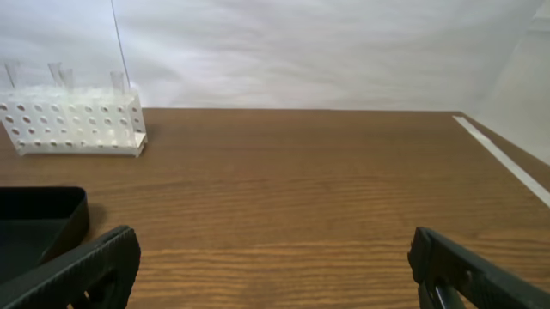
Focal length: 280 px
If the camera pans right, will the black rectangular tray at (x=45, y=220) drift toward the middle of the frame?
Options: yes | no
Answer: no
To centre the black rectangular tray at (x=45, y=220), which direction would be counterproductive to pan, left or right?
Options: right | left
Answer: right
